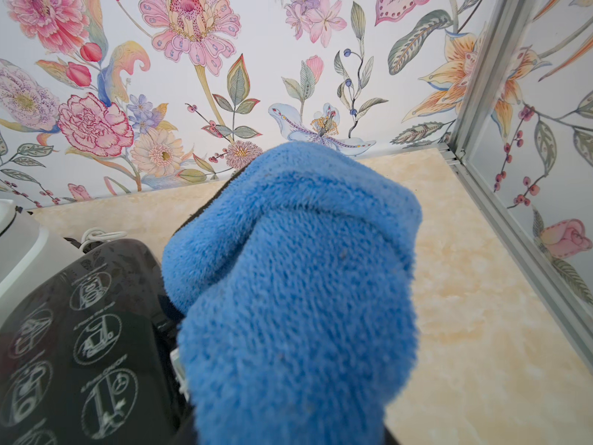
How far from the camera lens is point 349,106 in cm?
49.7

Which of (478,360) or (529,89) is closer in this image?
(478,360)

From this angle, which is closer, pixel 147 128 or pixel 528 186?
pixel 528 186

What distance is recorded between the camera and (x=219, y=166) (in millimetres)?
574

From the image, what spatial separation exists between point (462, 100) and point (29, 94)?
83.8 cm

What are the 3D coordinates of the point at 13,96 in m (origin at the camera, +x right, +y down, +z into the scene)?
(-0.540, -0.223, 0.434)

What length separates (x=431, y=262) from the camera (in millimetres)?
383

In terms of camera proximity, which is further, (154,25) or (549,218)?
(549,218)

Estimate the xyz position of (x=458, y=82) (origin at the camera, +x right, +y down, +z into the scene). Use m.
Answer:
(0.305, -0.248, 0.479)

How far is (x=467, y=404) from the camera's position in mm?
282

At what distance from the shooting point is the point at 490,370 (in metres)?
0.298

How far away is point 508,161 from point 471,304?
0.280 metres

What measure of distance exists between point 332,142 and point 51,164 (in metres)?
0.648

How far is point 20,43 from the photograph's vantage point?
0.377 meters

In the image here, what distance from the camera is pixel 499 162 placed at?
0.484m

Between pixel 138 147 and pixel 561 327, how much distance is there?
74.6cm

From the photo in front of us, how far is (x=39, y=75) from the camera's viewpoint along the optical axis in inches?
16.25

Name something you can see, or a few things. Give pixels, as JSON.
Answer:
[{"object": "icon panel", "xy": [63, 346]}]
